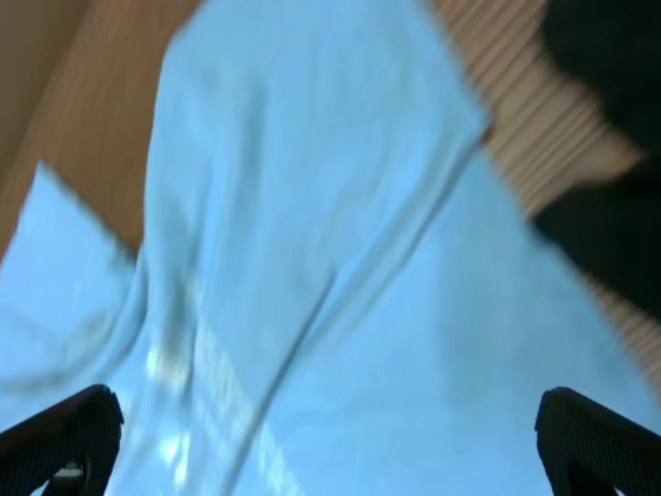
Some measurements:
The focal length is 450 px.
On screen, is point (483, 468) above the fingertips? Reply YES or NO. NO
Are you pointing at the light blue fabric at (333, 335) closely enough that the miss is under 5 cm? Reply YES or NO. NO
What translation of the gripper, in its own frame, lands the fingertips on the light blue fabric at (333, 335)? right 0.3 cm, down 11.9 cm and forward 19.2 cm
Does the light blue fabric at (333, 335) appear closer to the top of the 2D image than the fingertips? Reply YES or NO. YES
